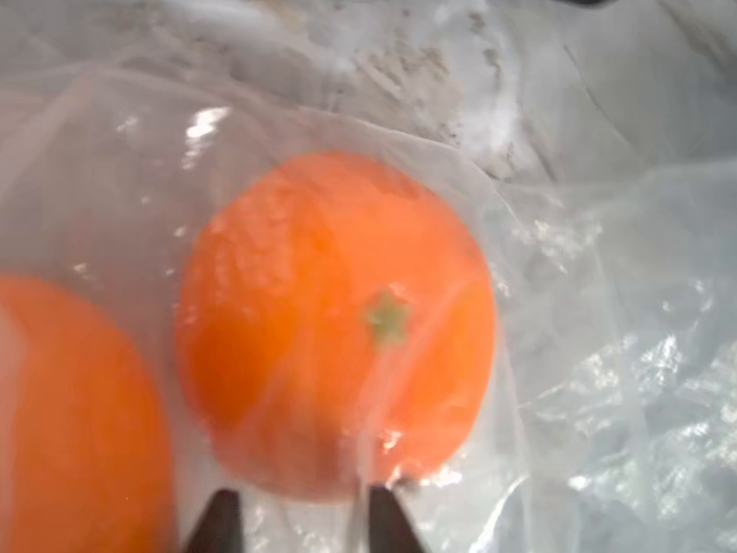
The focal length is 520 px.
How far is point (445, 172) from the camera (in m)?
0.17
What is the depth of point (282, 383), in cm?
10.3
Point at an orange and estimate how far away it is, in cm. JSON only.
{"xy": [338, 311], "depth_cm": 10.4}
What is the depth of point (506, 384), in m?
0.17
